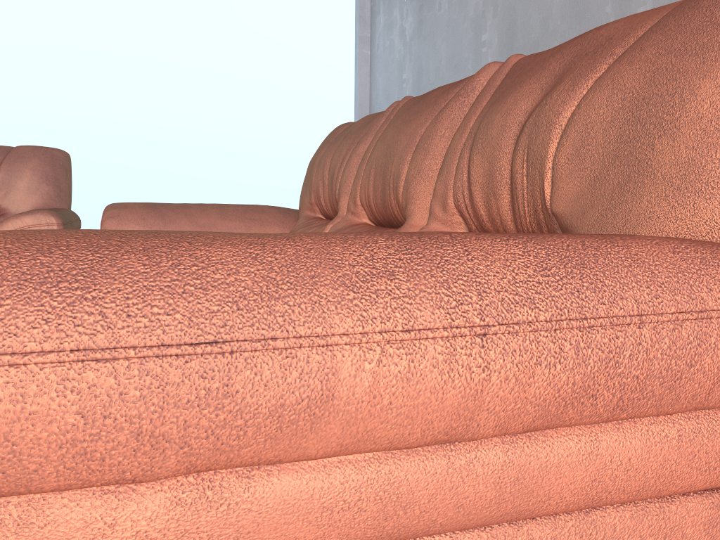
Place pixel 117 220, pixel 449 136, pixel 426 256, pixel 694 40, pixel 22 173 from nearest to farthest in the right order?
pixel 426 256
pixel 694 40
pixel 449 136
pixel 117 220
pixel 22 173

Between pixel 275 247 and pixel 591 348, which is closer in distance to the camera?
pixel 275 247

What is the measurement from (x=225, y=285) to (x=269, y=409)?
7cm

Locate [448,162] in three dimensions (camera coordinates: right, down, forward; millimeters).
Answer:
(167, -203, 1180)

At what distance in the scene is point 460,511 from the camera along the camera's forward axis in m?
0.43

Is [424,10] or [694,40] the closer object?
[694,40]

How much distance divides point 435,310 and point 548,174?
1.82 feet

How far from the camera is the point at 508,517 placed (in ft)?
1.48

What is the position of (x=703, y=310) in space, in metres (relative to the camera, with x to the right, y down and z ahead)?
(0.25, 0.03, 0.45)

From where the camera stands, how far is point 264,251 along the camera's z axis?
0.38 meters

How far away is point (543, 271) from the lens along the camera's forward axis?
0.42 m

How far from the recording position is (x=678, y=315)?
1.45ft

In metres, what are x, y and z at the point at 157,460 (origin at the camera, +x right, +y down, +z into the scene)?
(-0.11, 0.11, 0.35)

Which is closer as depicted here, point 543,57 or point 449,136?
point 543,57

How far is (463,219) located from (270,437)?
33.8 inches

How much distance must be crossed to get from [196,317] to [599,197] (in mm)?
584

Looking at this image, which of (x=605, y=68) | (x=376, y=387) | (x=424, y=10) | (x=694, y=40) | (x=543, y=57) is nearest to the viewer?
(x=376, y=387)

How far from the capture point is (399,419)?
38cm

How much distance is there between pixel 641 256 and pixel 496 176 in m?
0.58

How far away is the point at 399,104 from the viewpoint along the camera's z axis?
1.73 m

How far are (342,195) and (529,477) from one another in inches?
56.3

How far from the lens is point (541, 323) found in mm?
405

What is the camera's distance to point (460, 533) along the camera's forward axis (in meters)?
0.46
